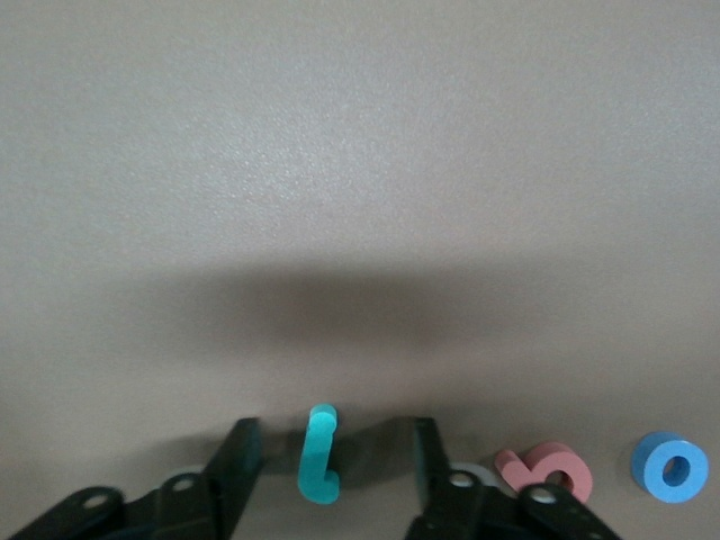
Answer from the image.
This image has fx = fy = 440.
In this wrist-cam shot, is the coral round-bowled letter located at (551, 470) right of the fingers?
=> Yes.
